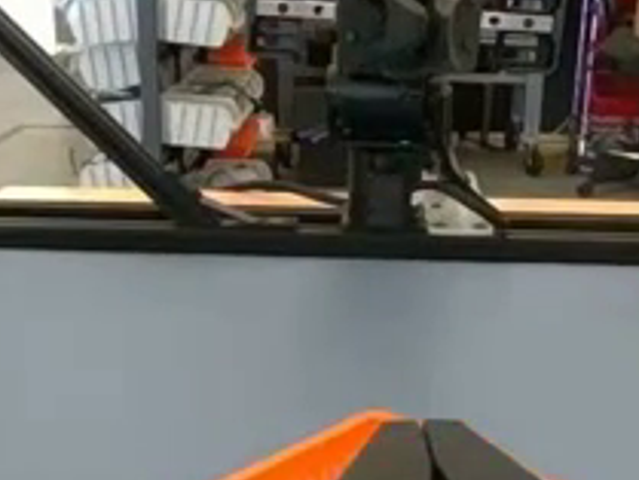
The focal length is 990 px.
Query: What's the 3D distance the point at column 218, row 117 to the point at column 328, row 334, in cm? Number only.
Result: 230.3
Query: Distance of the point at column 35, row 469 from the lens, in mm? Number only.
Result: 436
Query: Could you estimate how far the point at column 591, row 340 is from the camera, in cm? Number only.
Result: 58.6
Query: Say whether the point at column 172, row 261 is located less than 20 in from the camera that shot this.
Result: nope
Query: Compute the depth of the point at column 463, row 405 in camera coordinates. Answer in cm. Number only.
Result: 50.3
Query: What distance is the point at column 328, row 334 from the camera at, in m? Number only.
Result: 0.593
